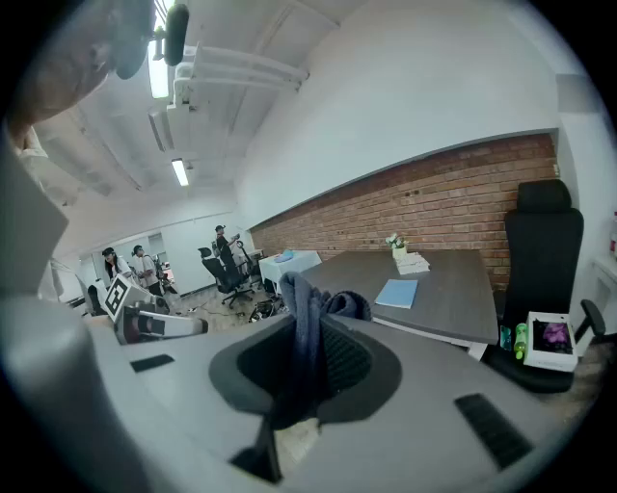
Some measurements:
(1) Quick one: the point at (397, 197) nearer the lens than the point at (286, 231)?
Solution: Yep.
(2) Please estimate how far the point at (286, 231) lies from the point at (431, 296). Give it in metres. Tell me briefly.
Solution: Around 2.29 metres, point to point.
(3) Camera-to-point at (220, 145) range? Give it in metres. Answer in a sentence.
Solution: The point at (220, 145) sits about 2.42 metres away.
